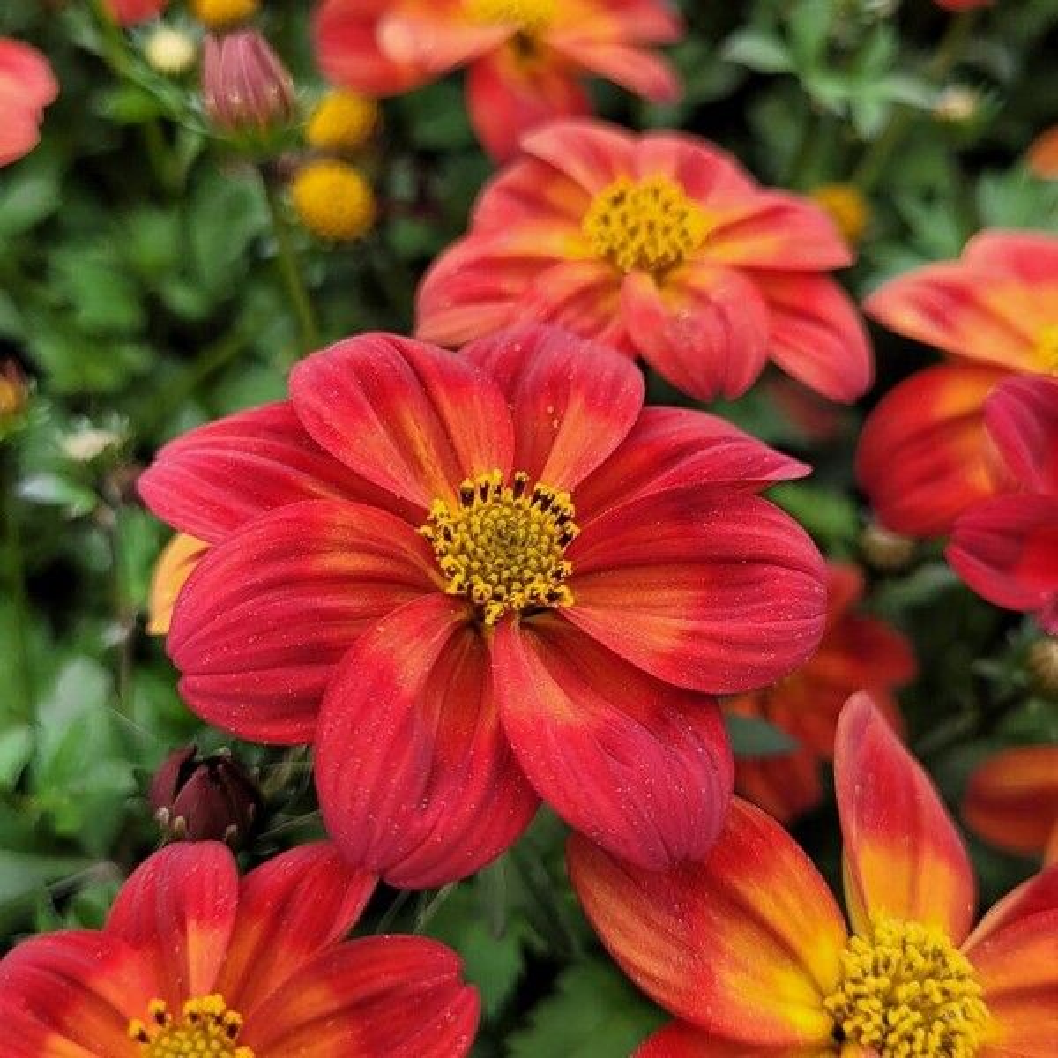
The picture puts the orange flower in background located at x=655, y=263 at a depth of 200 mm.
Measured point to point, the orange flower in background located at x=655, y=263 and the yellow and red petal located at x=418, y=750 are 65 mm apart.
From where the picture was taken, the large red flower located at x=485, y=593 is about 161 mm away.
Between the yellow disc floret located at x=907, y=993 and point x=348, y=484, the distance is 55 mm.
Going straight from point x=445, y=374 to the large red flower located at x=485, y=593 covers 17 mm.
